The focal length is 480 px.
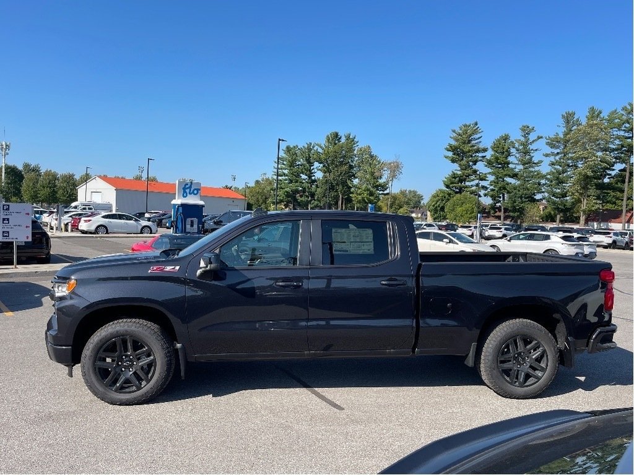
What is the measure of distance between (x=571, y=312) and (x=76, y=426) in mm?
4780

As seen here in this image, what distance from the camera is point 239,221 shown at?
506 centimetres

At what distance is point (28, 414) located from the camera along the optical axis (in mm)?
4246

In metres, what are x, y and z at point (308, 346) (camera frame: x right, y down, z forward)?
(-0.08, 1.05, 4.68)

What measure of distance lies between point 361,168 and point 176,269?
230 feet

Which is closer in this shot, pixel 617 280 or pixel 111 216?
pixel 617 280

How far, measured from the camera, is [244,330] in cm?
457

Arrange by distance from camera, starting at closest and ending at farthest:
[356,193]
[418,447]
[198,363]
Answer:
[418,447], [198,363], [356,193]

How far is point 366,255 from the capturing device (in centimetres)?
485

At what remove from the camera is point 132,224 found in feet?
115

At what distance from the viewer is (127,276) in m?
4.52

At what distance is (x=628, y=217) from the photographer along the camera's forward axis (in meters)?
64.1

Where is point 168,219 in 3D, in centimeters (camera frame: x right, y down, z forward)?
(-1467, -175, 4788)

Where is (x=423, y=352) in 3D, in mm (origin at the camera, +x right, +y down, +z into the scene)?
(1073, 1167, 4891)

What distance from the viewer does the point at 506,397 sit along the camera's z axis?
16.2 feet

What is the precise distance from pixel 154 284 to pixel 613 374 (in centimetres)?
531

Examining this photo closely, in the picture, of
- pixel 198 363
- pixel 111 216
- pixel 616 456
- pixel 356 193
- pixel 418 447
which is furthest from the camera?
pixel 356 193

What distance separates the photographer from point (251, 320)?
4578 mm

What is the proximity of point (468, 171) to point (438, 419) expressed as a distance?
71.4 m

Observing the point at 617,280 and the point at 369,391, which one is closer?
the point at 369,391

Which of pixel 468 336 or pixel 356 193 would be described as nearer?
pixel 468 336

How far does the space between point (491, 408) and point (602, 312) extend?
1.61 metres

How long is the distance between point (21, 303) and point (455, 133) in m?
70.6
